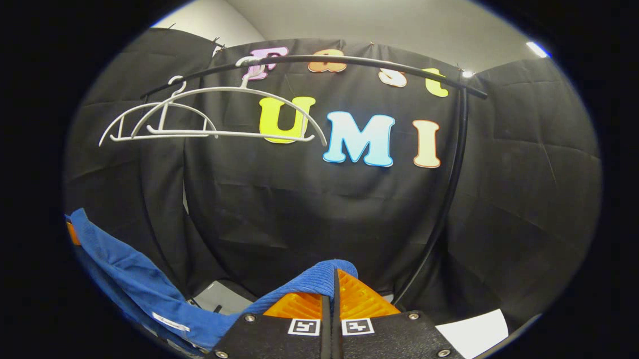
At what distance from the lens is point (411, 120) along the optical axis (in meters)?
0.84

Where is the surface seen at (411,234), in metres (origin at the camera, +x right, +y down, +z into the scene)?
(0.539, 0.362, 0.913)

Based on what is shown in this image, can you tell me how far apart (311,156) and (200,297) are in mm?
1351

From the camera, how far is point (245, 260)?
38.30 inches

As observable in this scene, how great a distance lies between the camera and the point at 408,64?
0.82 metres

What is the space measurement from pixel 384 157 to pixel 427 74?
0.66 m

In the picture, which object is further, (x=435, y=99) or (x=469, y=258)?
(x=435, y=99)

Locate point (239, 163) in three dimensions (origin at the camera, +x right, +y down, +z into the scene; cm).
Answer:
(-44.5, -10.7, 93.4)

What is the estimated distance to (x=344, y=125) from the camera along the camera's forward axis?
88.4cm

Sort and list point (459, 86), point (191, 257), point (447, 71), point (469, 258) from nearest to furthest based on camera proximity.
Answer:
point (459, 86), point (469, 258), point (447, 71), point (191, 257)

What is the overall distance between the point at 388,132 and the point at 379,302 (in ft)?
2.99

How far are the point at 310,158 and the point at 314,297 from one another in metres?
0.83

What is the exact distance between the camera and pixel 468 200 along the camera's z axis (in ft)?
2.17

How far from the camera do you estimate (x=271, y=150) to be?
0.92 m

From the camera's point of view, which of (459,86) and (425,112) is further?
(425,112)

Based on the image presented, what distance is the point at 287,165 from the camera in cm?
91.2

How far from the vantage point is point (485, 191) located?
564 millimetres

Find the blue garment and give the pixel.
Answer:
(132, 277)
